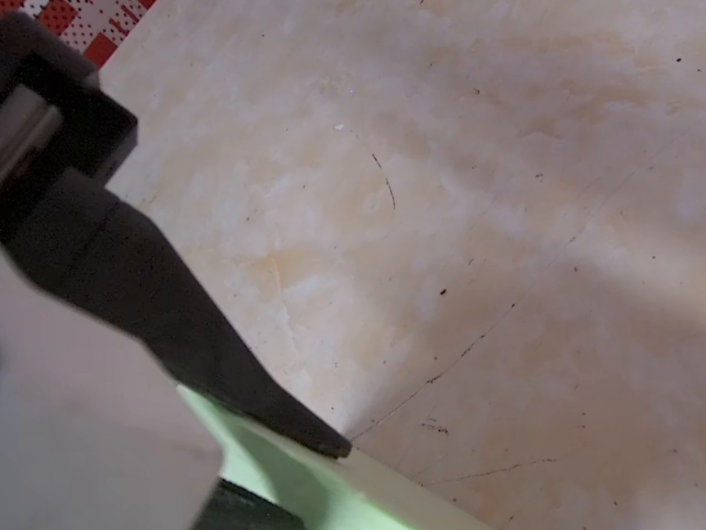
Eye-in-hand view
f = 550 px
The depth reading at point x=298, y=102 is 43.0 cm.
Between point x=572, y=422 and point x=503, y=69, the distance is 20.6 cm.
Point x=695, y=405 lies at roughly 19.2 cm from the camera.
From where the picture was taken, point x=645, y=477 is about 19.2 cm away.
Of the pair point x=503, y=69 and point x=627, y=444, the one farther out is point x=503, y=69.
